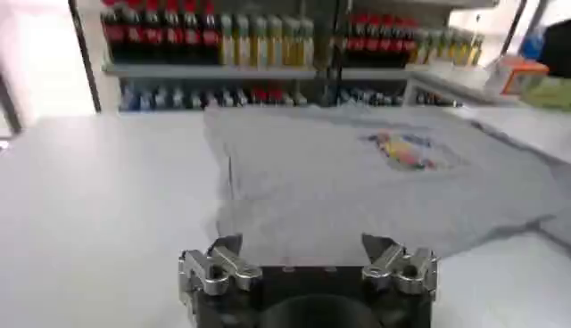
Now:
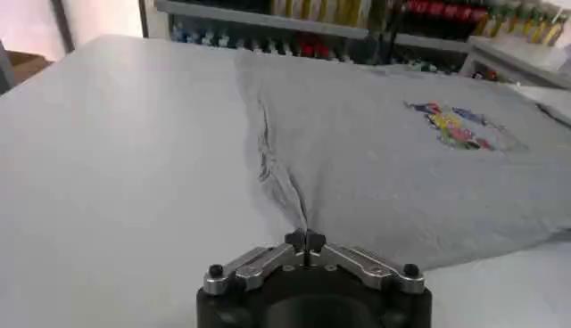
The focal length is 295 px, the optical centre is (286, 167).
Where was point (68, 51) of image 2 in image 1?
[15, 129]
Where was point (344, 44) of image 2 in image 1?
[295, 83]
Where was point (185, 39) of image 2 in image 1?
[139, 100]
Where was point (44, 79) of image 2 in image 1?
out of view
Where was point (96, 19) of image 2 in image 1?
[43, 92]
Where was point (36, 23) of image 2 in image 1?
out of view
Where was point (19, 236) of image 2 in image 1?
out of view
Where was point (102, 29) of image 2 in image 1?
[50, 102]
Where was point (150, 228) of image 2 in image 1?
out of view
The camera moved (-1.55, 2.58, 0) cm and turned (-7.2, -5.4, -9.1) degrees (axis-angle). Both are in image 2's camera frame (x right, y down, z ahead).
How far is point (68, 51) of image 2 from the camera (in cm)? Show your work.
Same point in image 1: (15, 129)
Lens distortion: small
With the camera's turn undone = (15, 129) rotated by (7.2, 5.4, 9.1) degrees = (66, 56)
Parallax in y = 56 - 51 = 5 px, too small to triangulate
Estimated depth ≈ 178.3 cm
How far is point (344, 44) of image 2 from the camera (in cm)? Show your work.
Same point in image 1: (295, 83)
Lens distortion: small
With the camera's turn undone = (295, 83) rotated by (7.2, 5.4, 9.1) degrees = (341, 45)
Parallax in x = 341 - 344 = -3 px, too small to triangulate
Estimated depth ≈ 135.0 cm
